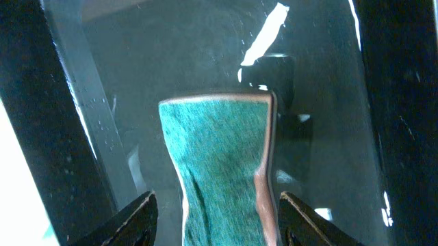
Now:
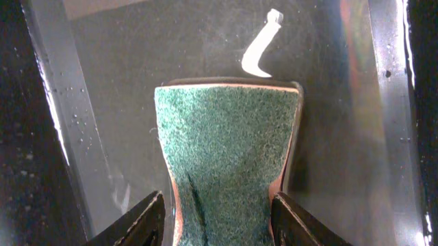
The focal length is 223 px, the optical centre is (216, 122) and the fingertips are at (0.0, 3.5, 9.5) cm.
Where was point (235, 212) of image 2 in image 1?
[225, 196]
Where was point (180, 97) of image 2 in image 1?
[178, 111]
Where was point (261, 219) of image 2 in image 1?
[247, 201]
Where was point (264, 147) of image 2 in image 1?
[244, 147]
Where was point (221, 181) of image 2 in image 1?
[213, 173]
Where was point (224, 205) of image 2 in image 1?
[216, 191]
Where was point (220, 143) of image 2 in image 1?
[210, 145]
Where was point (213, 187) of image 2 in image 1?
[208, 178]
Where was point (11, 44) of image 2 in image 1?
[48, 71]
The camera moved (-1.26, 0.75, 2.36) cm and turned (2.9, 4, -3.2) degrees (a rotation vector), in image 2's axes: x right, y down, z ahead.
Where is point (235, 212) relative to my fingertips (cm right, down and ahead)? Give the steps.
Same point in image 1: (225, 196)
Lens distortion: small
With the camera's turn undone = (225, 196) rotated by (-2.9, -4, 3.2) degrees = (205, 209)
Shift in x = 205 - 235 = -30 px
Pixels from centre = 205 - 216 = -11 px
Depth = (focal length * move right - pixels from centre * move ahead) / shift = (223 * (-1.26) - (-11) * 2.36) / (-30) = (-280.98 - (-25.96)) / (-30) = -255.02 / (-30) = 8.5 cm
Right of the camera = (x - centre x) * depth / focal length = (235 - 216) * 8.5 / 223 = 0.7 cm
Down from the camera = (y - centre y) * depth / focal length = (212 - 122) * 8.5 / 223 = 3.4 cm
From the fingertips = (right, down, depth) - fingertips = (0.7, 3.4, 8.5) - (0.0, 3.5, 9.5) = (0.7, -0.1, -1.0) cm
Between the fingers? yes
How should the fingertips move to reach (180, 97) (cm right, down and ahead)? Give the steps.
Same point in image 1: (178, 111)
Lens distortion: small
With the camera's turn undone = (178, 111) rotated by (-2.9, -4, 3.2) degrees = (162, 120)
Shift in y = 120 - 97 = 23 px
Pixels from centre = 120 - 122 = -2 px
Depth = (focal length * move down - pixels from centre * move ahead) / shift = (223 * 0.75 - (-2) * 2.36) / 23 = (167.25 - (-4.72)) / 23 = 171.97 / 23 = 7.5 cm
Right of the camera = (x - centre x) * depth / focal length = (180 - 216) * 7.5 / 223 = -1.2 cm
Down from the camera = (y - centre y) * depth / focal length = (97 - 122) * 7.5 / 223 = -0.8 cm
From the fingertips = (right, down, depth) - fingertips = (-1.2, -0.8, 7.5) - (0.0, 3.5, 9.5) = (-1.2, -4.3, -2.0) cm
Between the fingers? no
